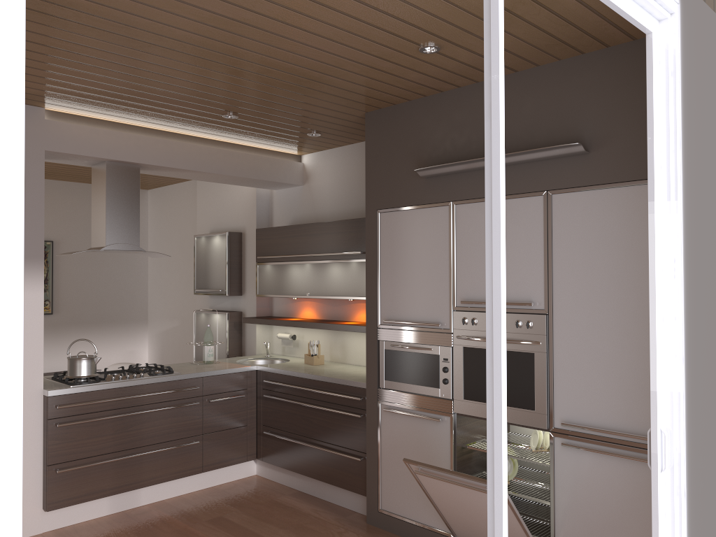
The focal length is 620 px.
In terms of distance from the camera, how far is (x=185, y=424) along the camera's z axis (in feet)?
14.9

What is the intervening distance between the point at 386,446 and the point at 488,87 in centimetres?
292

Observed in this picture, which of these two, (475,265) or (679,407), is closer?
(679,407)

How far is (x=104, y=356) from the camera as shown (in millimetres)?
7160

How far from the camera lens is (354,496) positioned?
168 inches

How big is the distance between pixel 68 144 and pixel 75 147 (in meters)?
0.05

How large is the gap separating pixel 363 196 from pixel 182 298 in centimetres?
297

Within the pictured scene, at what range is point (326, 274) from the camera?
4.80m

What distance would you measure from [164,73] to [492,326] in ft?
8.44

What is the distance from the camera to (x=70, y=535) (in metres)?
3.89

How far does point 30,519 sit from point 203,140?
9.37 feet

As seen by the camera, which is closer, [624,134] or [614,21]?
[614,21]

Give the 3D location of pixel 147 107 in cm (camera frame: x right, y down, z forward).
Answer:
(-135, -103, 396)

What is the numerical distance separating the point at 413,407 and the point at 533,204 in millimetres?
1429

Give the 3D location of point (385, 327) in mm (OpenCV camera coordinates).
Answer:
(176, 378, 3962)

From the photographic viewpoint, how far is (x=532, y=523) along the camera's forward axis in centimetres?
375

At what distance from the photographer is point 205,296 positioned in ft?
20.8

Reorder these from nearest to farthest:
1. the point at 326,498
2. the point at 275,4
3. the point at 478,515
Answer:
1. the point at 275,4
2. the point at 478,515
3. the point at 326,498

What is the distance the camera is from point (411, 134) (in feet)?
12.5

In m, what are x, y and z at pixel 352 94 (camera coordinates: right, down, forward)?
(-0.04, -1.04, 3.71)

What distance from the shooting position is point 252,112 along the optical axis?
161 inches

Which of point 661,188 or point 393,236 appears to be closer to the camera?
point 661,188

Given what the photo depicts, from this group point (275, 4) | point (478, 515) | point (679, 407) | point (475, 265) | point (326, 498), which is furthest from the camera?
point (326, 498)
